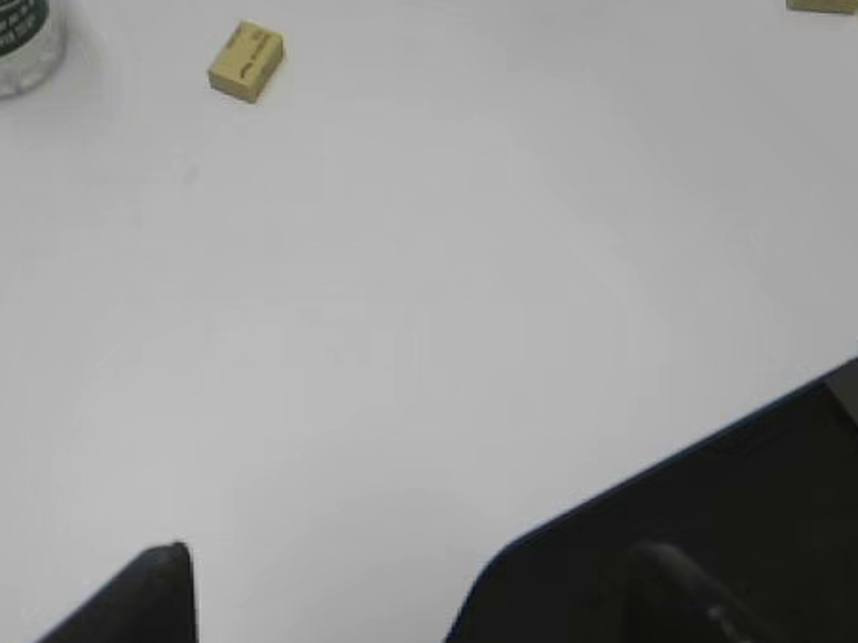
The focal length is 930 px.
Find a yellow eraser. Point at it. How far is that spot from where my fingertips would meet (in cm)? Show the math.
Where the fingertips would meet: pixel (406, 638), depth ≈ 12.0 cm
Yellow eraser: pixel (253, 54), depth ≈ 40.5 cm
Forward = object depth - fingertip depth = 40.5 - 12.0 = 28.5 cm
Right of the fingertips ≈ -6.0 cm
Down from the fingertips ≈ -16.9 cm
Distance = √(forward² + right² + down²) = √(28.5² + (-6.0)² + (-16.9)²) = 33.7 cm
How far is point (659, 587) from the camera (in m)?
0.10
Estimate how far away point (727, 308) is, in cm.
37.0
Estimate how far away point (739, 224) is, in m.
0.39
